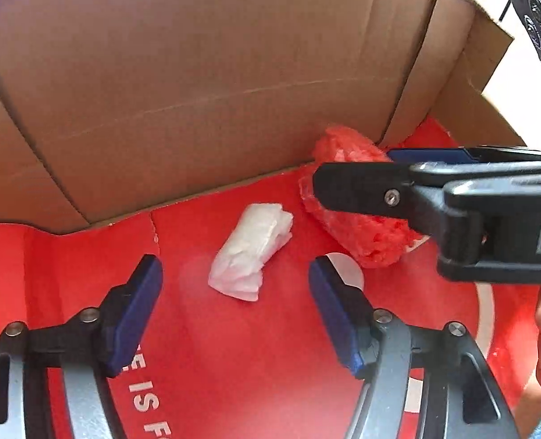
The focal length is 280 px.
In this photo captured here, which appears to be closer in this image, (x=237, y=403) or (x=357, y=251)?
(x=237, y=403)

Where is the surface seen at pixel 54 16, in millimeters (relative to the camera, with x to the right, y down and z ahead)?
(-75, -71, 54)

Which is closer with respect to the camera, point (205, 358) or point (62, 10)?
point (62, 10)

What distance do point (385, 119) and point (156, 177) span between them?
0.592 feet

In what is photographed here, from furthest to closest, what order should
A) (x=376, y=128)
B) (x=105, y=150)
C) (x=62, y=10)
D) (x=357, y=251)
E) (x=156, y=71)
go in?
(x=376, y=128), (x=357, y=251), (x=105, y=150), (x=156, y=71), (x=62, y=10)

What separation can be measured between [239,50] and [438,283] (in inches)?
7.72

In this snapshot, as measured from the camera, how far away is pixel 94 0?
0.06 meters

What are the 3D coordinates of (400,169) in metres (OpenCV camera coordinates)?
(0.049, -0.017, 0.093)

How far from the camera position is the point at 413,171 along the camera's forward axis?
3.38 inches

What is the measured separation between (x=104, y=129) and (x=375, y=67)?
162 millimetres

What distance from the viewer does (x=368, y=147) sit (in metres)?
0.15

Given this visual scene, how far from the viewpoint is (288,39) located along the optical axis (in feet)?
0.36

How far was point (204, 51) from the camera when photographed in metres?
0.10

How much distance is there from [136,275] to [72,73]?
88 millimetres

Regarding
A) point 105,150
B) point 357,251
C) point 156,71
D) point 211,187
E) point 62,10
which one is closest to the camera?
point 62,10

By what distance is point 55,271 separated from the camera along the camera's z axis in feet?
0.42

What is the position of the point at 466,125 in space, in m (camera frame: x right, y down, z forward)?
(0.160, -0.068, 0.170)

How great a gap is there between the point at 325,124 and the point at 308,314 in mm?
122

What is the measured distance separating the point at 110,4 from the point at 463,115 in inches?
9.36

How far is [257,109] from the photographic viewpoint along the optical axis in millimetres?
143

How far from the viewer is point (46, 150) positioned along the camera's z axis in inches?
4.01

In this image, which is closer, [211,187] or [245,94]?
[245,94]

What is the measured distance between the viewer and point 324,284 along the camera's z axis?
10.8 cm
